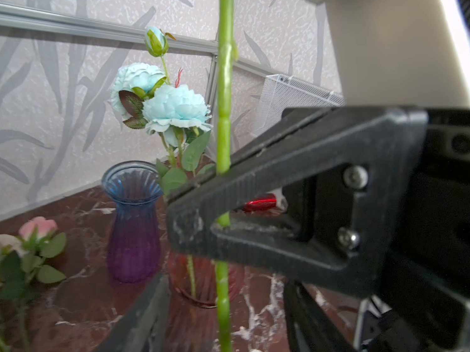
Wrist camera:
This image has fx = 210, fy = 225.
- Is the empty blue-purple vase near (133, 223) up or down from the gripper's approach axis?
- down
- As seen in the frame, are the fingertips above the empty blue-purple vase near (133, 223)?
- no
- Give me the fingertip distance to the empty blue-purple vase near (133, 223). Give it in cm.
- 31.5 centimetres
